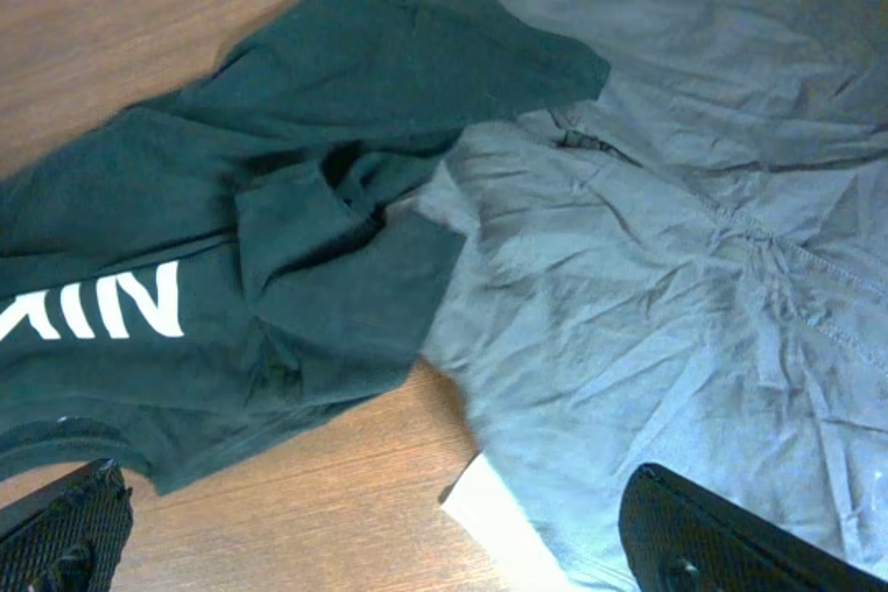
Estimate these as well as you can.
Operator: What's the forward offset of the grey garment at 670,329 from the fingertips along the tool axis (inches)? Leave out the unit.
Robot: 10.2
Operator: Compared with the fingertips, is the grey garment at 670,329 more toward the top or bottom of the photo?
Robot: top
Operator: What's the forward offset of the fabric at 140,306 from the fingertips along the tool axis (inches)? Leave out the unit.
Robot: 11.8
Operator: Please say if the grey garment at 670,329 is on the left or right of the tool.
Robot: right
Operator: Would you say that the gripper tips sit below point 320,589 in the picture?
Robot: no
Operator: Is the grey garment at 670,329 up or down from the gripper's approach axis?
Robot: down
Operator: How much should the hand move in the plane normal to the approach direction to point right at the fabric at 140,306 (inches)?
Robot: 7.3 left, then 4.3 down
